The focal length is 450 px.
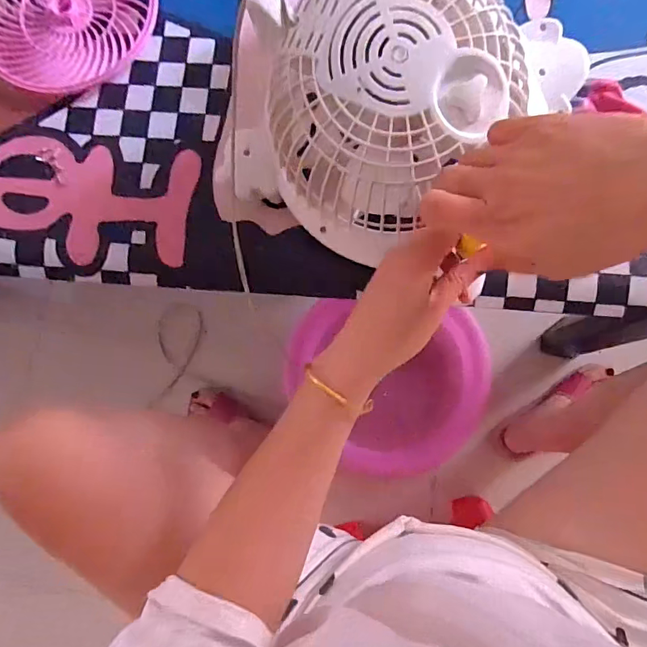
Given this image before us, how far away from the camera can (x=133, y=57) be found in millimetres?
489

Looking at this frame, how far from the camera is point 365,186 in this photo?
326 mm

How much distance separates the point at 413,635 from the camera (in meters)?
0.24

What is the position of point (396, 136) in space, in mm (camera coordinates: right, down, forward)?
(51, -124, 306)

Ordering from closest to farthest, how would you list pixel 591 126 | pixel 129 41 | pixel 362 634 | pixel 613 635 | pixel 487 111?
pixel 591 126 < pixel 362 634 < pixel 487 111 < pixel 613 635 < pixel 129 41

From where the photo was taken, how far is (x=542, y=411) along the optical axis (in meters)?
0.70

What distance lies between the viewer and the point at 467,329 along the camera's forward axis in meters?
0.76

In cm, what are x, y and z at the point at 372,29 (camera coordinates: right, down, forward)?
(3.4, -18.9, 30.2)

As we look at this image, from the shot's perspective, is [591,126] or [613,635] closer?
[591,126]

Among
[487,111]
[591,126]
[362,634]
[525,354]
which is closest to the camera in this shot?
[591,126]

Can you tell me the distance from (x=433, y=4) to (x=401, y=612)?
1.279ft

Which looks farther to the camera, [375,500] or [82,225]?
[375,500]

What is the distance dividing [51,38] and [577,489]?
0.73 metres

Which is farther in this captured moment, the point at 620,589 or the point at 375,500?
the point at 375,500

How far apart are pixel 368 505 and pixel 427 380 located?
26.0 cm

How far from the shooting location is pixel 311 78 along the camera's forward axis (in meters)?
0.32

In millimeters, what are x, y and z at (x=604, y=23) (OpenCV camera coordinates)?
(277, -292, 432)

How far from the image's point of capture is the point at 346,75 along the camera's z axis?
1.006ft

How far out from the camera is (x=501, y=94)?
0.30 meters

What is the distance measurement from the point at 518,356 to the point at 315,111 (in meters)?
0.66

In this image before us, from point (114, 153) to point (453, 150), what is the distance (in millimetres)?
343

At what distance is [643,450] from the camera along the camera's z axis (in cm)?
44.0

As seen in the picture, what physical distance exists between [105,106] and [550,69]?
16.44 inches
